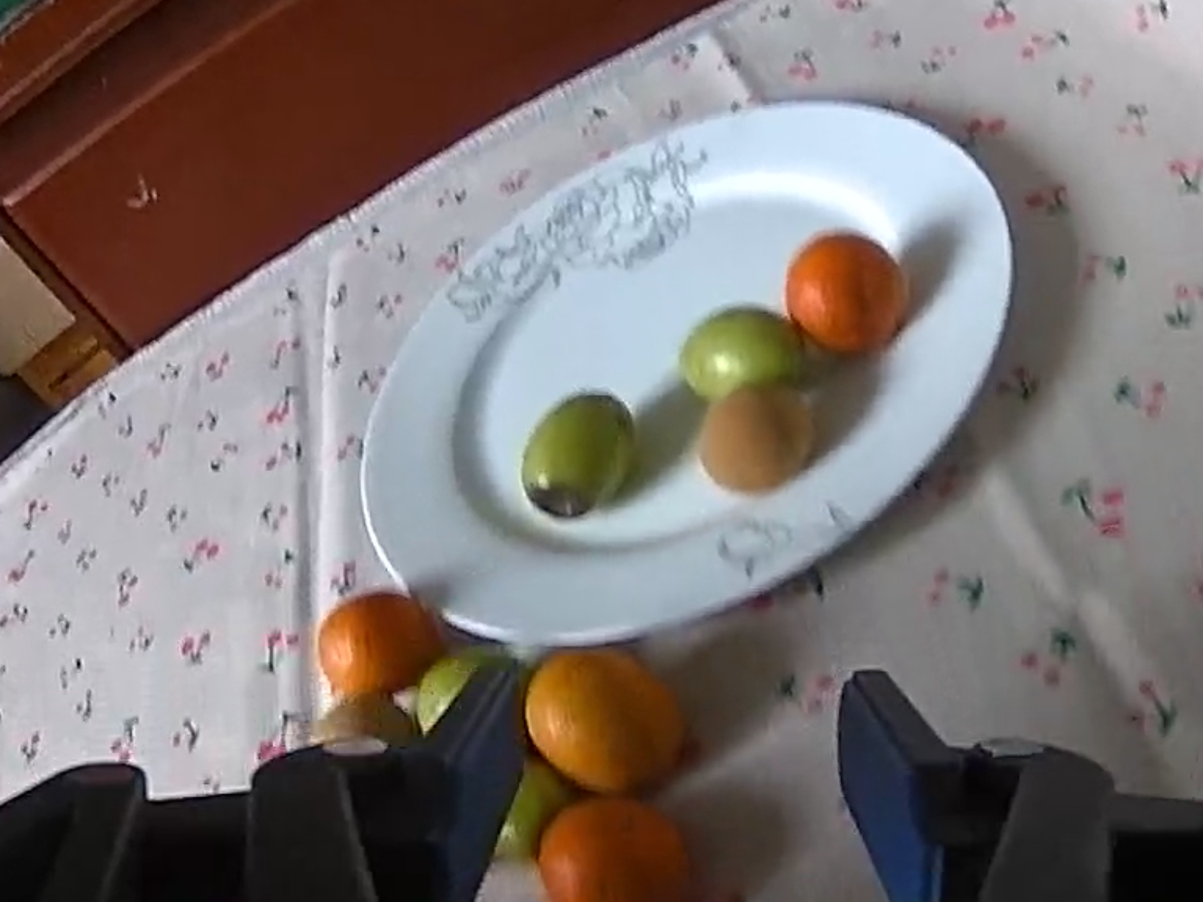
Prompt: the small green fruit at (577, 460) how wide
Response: around 29 mm

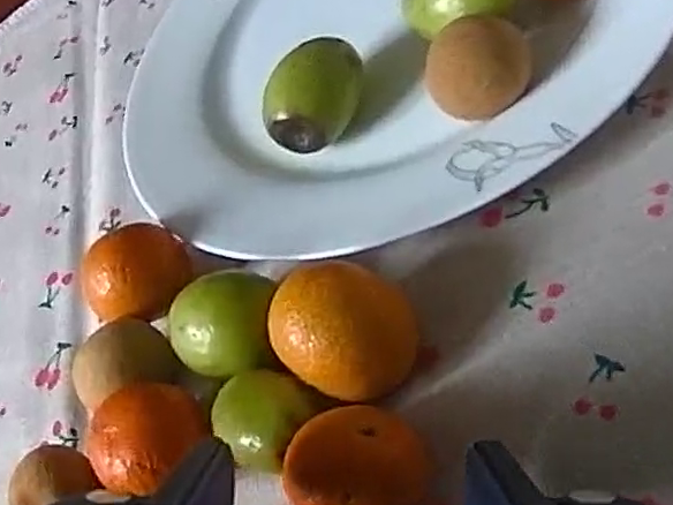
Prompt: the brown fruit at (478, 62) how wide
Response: around 28 mm

